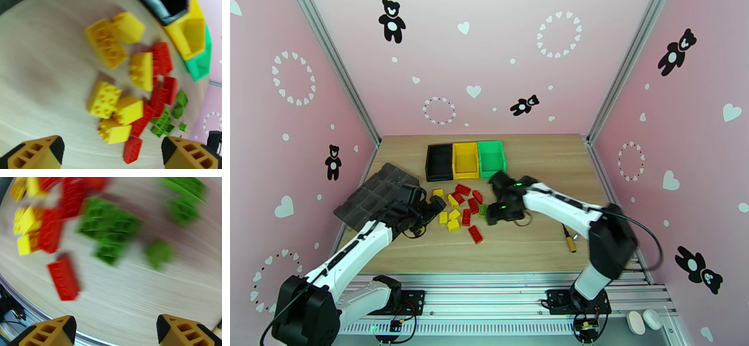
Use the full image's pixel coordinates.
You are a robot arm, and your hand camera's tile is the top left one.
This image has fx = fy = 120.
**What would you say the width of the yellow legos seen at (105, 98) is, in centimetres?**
~3.9 cm.

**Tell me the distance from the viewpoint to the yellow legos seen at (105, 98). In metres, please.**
~0.159 m.

